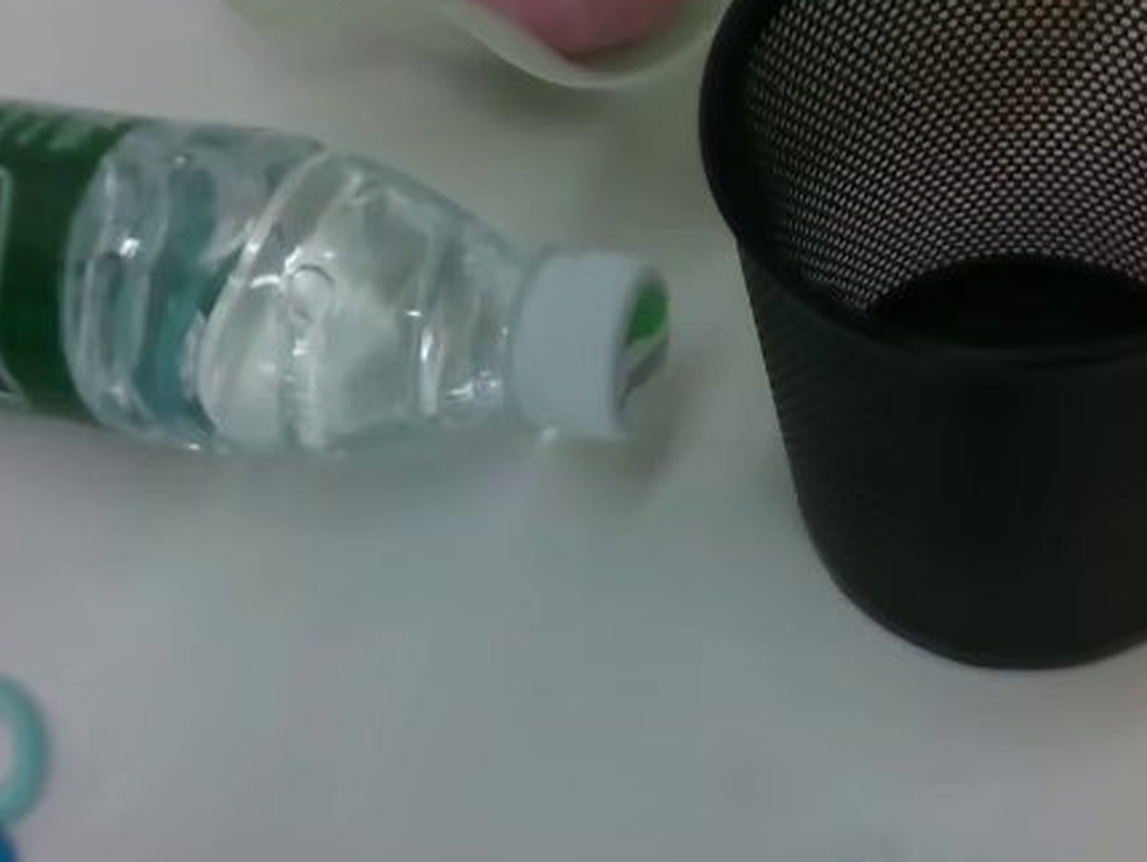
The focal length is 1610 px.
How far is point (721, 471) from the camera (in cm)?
29.8
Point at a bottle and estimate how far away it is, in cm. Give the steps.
Pixel: (206, 313)
Opposite edges: (210, 453), (248, 129)
Apparent span = sqrt((248 - 210)**2 + (453 - 129)**2) = 326 px
Physical span ~ 5.8 cm
Distance = focal length * physical span / apparent span = 1610 * 5.8 / 326 = 28.6 cm
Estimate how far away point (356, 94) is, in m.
0.363
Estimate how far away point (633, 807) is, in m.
0.269
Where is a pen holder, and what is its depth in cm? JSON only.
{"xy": [1038, 244], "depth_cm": 29.2}
